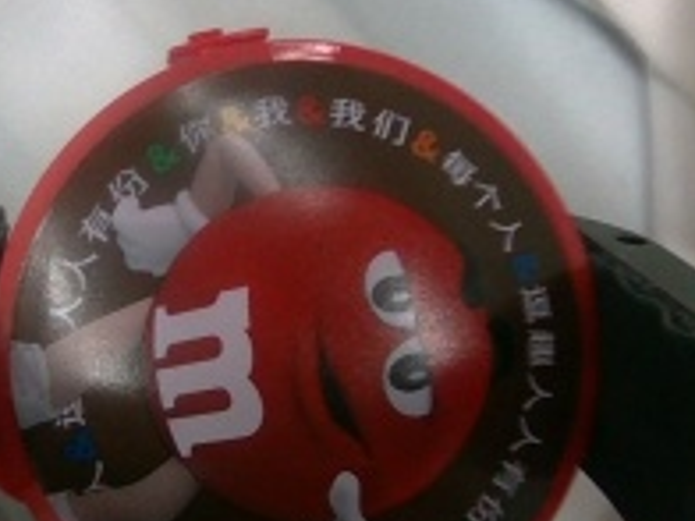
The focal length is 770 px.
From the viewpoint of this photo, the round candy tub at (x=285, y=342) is 83 millimeters away.
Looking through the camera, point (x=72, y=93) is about 142 millimeters away.
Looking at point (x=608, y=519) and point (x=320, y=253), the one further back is point (x=608, y=519).
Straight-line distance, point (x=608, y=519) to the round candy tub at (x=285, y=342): 105 millimeters.
